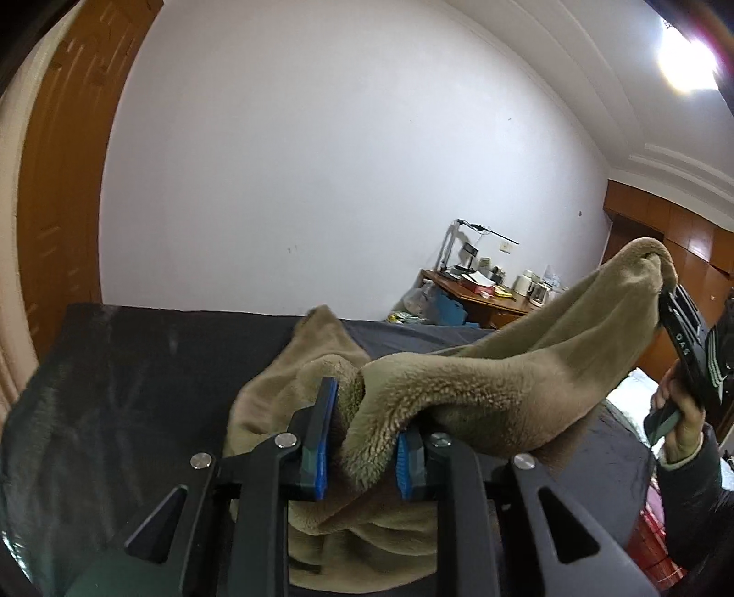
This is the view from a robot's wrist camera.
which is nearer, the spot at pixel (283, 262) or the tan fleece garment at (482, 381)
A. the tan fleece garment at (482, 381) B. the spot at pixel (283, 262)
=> A
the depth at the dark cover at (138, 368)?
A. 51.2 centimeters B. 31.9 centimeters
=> B
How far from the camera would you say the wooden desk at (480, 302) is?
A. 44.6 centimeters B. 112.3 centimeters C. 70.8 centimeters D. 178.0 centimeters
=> D
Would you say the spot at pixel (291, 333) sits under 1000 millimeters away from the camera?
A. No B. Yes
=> B
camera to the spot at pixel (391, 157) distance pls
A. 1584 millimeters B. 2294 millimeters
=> A
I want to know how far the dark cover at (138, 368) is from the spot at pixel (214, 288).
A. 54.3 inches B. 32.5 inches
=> A
